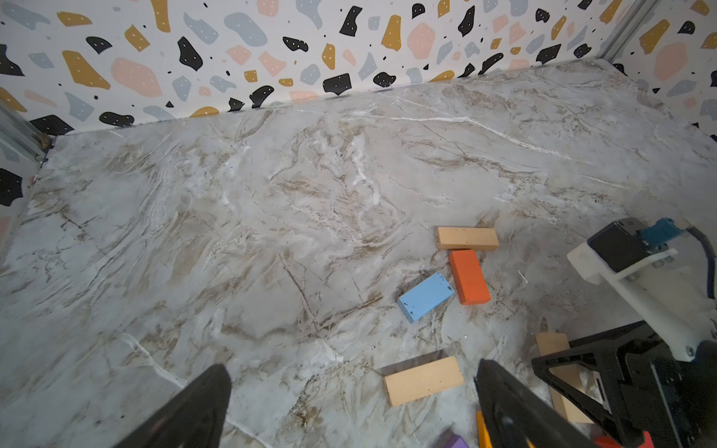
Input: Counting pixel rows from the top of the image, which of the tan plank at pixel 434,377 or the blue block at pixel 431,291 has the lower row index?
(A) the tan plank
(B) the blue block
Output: B
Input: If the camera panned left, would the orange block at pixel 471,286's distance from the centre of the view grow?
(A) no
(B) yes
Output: B
